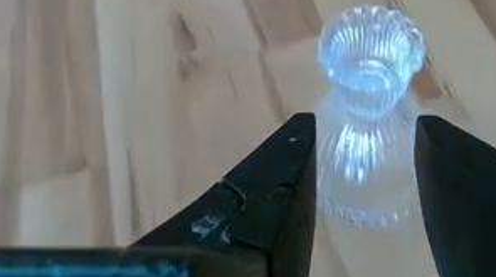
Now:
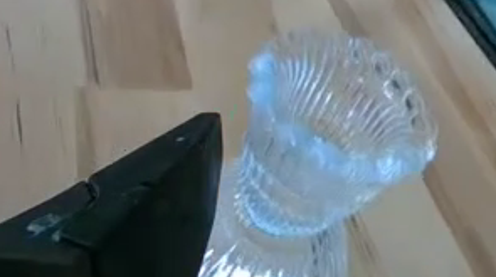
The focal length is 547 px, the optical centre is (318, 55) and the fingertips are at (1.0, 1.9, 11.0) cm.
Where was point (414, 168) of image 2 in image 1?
[419, 66]
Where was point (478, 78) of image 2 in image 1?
out of view
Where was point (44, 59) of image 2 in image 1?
[233, 39]
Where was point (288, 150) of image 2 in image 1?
[351, 86]
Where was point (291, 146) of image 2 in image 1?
[351, 85]
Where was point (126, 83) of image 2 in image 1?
[285, 41]
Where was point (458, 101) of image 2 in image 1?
out of view
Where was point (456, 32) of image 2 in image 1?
out of view
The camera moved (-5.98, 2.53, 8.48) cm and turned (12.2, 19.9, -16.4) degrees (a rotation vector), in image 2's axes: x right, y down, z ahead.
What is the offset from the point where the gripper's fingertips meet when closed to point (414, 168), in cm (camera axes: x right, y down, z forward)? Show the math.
Same point in image 1: (419, 66)
Lens distortion: small
Corrected for the turn = (419, 66) rotated by (-12.2, -19.9, 16.4) degrees = (204, 186)
Disparity in x = 204 - 414 = -210 px
Pixels from centre = 204 - 318 = -114 px
Depth = (focal length × move right - pixels from centre × move ahead) / disparity = (547 × (-5.98) - (-114) × 8.48) / (-210) = (-3271.06 - (-966.72)) / (-210) = -2304.34 / (-210) = 11.0 cm
Right of the camera = (x - centre x) × depth / focal length = (414 - 318) × 11.0 / 547 = 1.9 cm
Down from the camera = (y - centre y) × depth / focal length = (168 - 55) × 11.0 / 547 = 2.3 cm
Offset = (right, down, depth) - fingertips = (1.9, 2.3, 11.0) - (1.0, 1.9, 11.0) = (0.9, 0.4, 0.0) cm
Between the fingers? yes
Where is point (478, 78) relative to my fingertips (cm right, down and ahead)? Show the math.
Same point in image 1: out of view, so can't triangulate
Depth by eye ≈ 30.5 cm
Right of the camera = (x - centre x) × depth / focal length = (478 - 318) × 30.5 / 547 = 8.9 cm
Down from the camera = (y - centre y) × depth / focal length = (78 - 55) × 30.5 / 547 = 1.3 cm
Offset = (right, down, depth) - fingertips = (8.9, 1.3, 30.5) - (1.0, 1.9, 11.0) = (7.9, -0.6, 19.5) cm
Between the fingers? no
